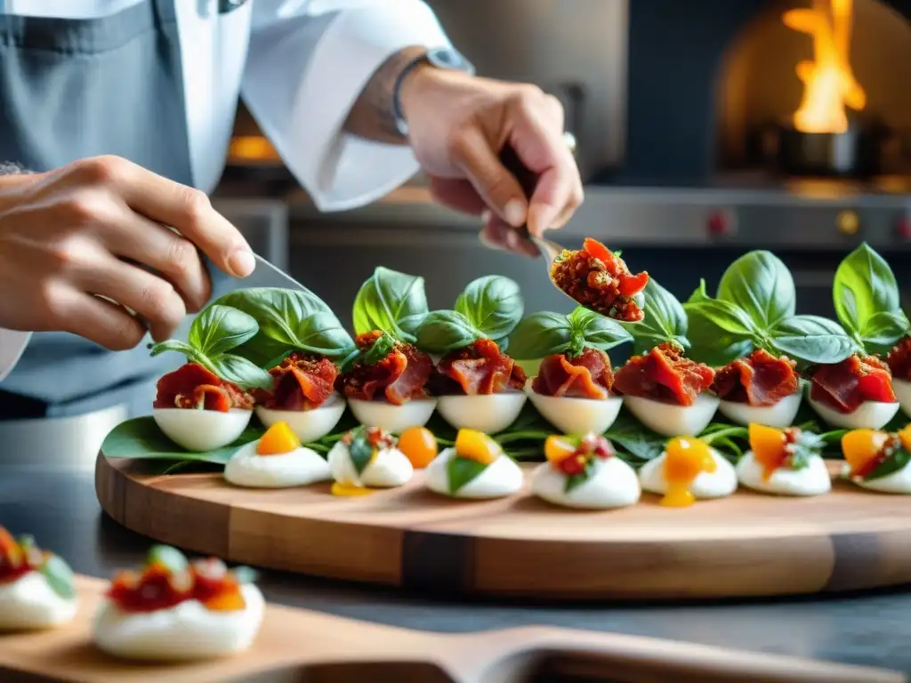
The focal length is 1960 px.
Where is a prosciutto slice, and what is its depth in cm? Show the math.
Position in the image: (199, 390)
Edges: (157, 385), (253, 398)
Span in pixels = sqrt((253 - 157)^2 + (398 - 385)^2) = 97 px
True span: about 4.4 cm
Depth = focal length * true span / span in pixels = 1960 * 4.4 / 97 = 88.9 cm
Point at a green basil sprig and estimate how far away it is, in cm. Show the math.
Position in the image: (760, 317)
Edges: (689, 301), (855, 344)
Span in pixels = sqrt((855 - 689)^2 + (344 - 301)^2) = 171 px
True span: about 8.2 cm
Depth = focal length * true span / span in pixels = 1960 * 8.2 / 171 = 94.0 cm
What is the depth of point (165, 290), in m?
0.901
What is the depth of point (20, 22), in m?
1.103
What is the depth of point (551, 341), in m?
0.913
